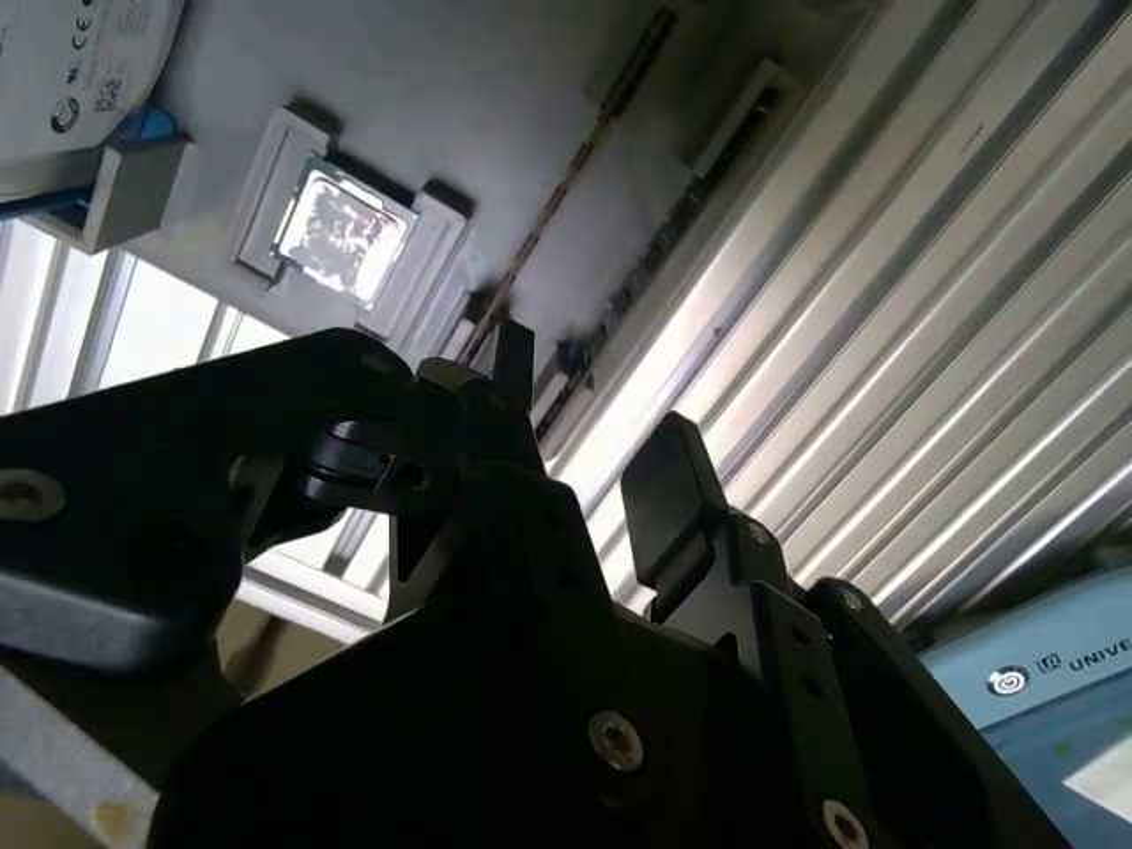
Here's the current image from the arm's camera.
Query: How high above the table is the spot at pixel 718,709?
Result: approximately 0.184 meters
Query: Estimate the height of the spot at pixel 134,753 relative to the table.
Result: approximately 0.200 meters
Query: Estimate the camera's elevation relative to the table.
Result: approximately 0.238 meters
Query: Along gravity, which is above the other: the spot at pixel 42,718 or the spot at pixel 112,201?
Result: the spot at pixel 42,718
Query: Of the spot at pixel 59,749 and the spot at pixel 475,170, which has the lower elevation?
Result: the spot at pixel 475,170
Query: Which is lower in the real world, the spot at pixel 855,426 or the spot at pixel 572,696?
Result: the spot at pixel 855,426
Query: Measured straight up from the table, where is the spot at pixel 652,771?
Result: approximately 0.199 meters
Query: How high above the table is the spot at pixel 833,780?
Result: approximately 0.196 meters
